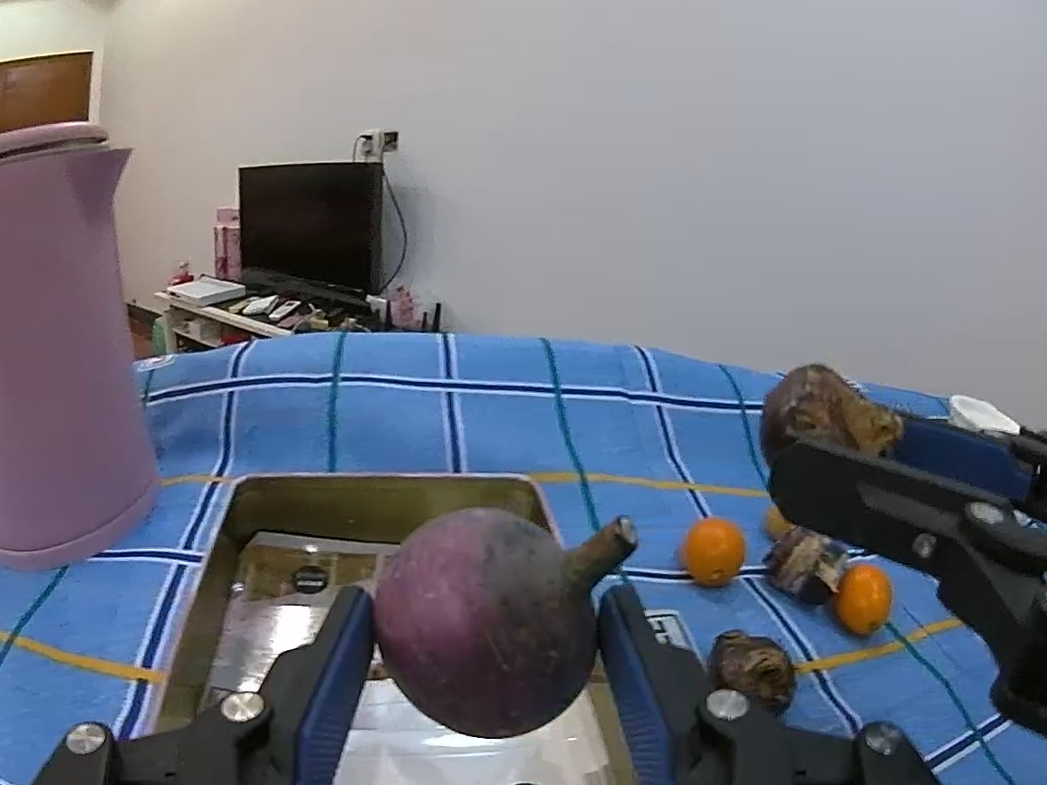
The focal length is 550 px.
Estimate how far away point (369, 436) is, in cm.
34.6
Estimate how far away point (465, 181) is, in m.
1.511
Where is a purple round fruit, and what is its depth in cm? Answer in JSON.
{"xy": [484, 609], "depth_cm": 9.8}
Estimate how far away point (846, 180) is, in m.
0.963
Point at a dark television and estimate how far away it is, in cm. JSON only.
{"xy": [308, 217], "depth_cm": 171.9}
